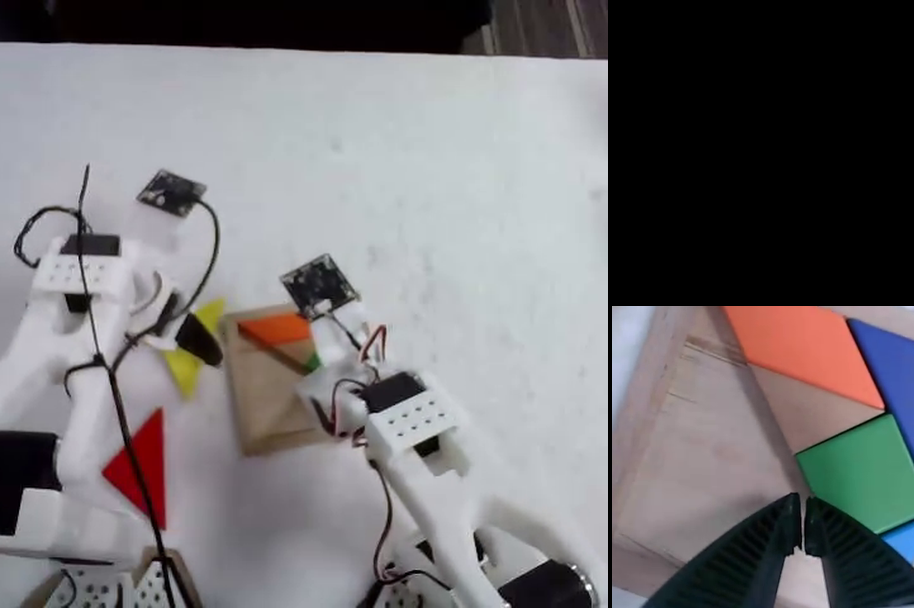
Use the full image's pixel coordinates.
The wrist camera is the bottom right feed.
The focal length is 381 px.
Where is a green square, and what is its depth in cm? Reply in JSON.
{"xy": [864, 472], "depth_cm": 12.8}
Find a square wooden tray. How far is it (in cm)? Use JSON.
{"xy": [631, 445], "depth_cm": 13.3}
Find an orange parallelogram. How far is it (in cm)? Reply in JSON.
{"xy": [794, 338], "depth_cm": 12.7}
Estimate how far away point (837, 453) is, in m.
0.128
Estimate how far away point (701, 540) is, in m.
0.136
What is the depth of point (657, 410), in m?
0.134
